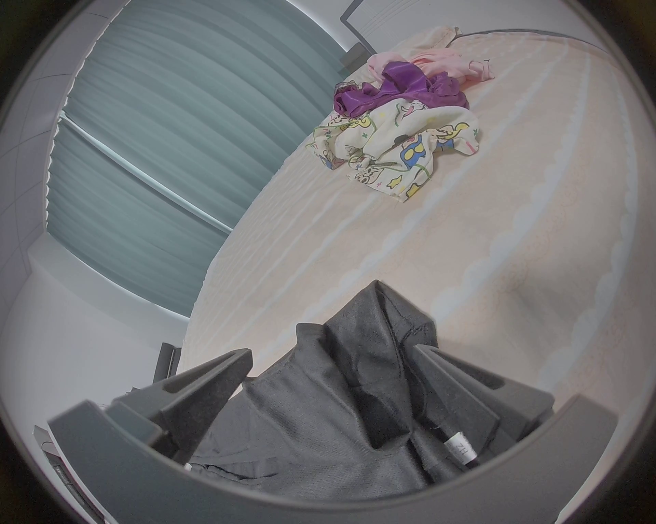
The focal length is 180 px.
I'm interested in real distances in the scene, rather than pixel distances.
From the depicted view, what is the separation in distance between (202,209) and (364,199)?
5.409 ft

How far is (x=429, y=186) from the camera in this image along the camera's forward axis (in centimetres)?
15.8

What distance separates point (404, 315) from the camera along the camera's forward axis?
0.388ft

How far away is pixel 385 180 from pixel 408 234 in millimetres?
95

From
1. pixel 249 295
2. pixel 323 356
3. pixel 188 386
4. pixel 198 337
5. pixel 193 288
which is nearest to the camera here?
pixel 188 386

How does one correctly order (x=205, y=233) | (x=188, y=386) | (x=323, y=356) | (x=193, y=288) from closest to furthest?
1. (x=188, y=386)
2. (x=323, y=356)
3. (x=205, y=233)
4. (x=193, y=288)

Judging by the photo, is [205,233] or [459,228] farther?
[205,233]

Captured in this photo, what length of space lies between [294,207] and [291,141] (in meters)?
1.189

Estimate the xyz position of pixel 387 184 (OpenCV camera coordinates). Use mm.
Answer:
(74, -96, 201)

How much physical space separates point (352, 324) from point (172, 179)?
5.894 ft

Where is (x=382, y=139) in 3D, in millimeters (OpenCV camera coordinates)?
(70, -156, 192)

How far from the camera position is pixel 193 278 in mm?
1705

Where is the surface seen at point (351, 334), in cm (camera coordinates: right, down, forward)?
(1.8, 5.6, 13.2)

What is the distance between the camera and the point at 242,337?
295 mm

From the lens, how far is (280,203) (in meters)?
0.533

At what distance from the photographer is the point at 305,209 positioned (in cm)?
35.4

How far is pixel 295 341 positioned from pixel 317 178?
0.353 m

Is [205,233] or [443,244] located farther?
[205,233]

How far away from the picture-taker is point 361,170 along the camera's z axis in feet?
0.860

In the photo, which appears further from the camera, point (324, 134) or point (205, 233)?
point (205, 233)

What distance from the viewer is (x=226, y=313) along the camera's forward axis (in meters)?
0.426

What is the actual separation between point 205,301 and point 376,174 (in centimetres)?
92.9

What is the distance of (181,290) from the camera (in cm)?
173.4
